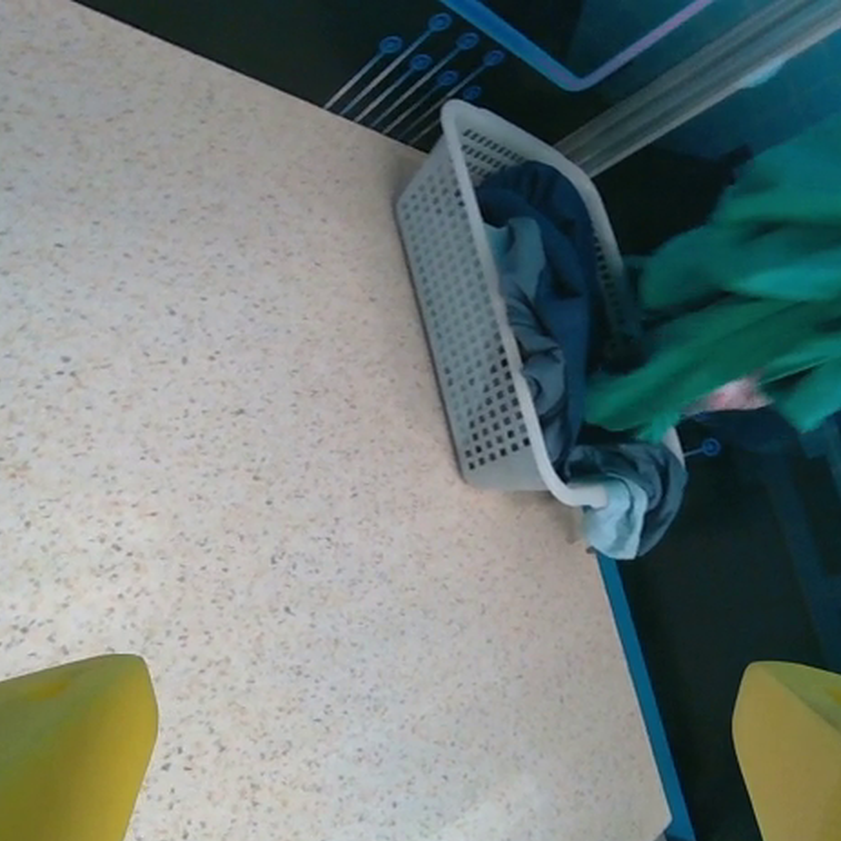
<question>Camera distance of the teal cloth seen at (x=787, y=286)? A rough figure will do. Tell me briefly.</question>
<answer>It's roughly 430 millimetres from the lens.</answer>
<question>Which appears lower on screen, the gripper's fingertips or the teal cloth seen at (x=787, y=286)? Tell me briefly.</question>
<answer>The gripper's fingertips are lower in the frame.</answer>
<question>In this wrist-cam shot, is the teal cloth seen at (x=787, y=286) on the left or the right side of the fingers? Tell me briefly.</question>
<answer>It's right for the teal cloth seen at (x=787, y=286).</answer>
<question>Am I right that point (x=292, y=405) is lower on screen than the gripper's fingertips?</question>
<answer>No.</answer>
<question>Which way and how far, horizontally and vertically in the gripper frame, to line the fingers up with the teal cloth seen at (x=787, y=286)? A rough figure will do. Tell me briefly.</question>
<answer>It's 208 millimetres to the right and 41 millimetres down.</answer>
